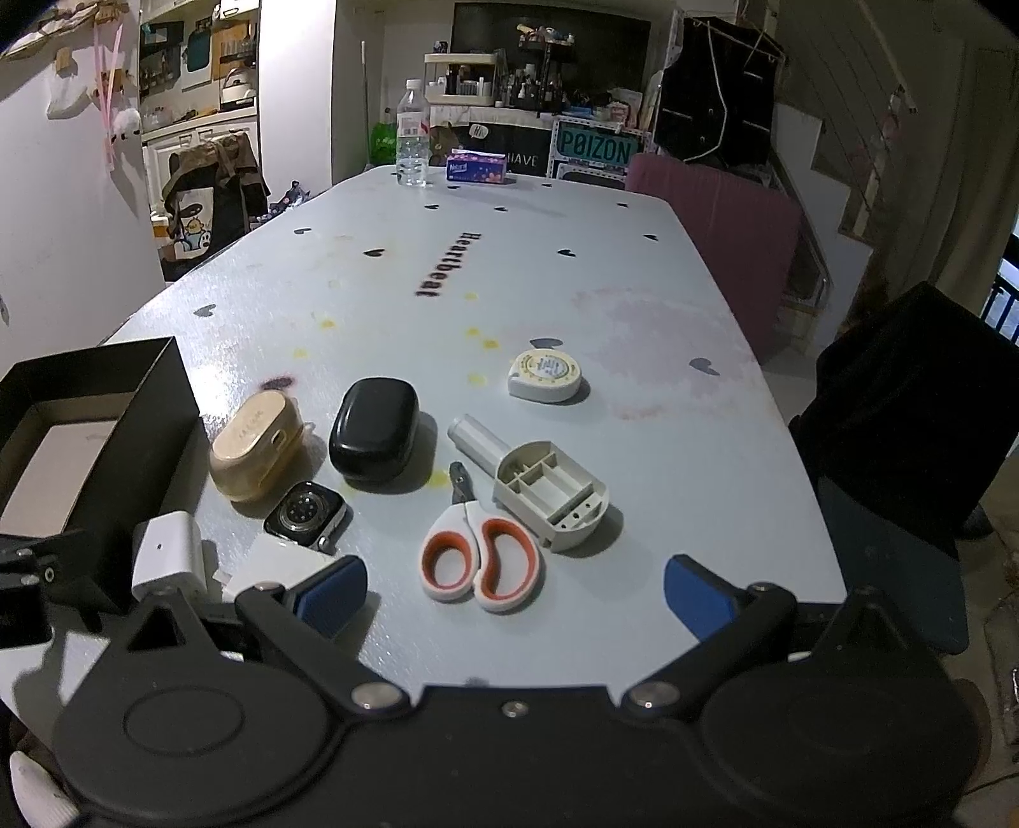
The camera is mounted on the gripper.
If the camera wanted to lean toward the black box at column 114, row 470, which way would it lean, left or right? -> Left.
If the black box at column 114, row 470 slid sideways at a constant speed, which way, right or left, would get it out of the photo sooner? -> Left.
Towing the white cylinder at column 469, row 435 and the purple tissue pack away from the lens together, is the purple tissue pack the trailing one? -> No.
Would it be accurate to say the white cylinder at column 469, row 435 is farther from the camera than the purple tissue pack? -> No.
